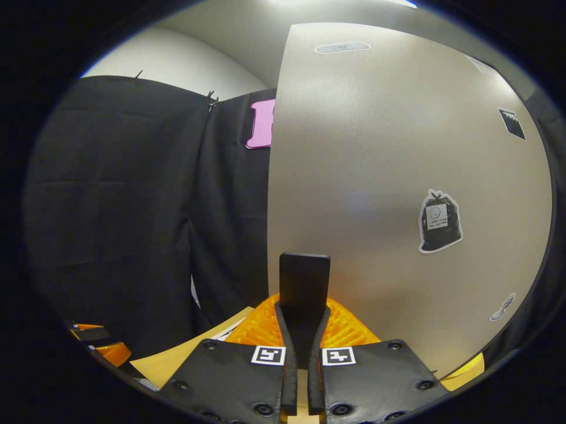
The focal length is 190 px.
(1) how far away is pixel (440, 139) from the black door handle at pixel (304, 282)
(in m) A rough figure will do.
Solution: 0.14 meters.
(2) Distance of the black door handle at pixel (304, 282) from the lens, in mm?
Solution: 102 millimeters.
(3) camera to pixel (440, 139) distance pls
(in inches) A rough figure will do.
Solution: 3 inches.
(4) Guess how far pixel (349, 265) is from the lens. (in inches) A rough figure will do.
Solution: 5 inches.
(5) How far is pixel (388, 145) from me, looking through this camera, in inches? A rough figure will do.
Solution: 4 inches.
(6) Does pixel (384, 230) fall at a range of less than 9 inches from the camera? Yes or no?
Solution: Yes.
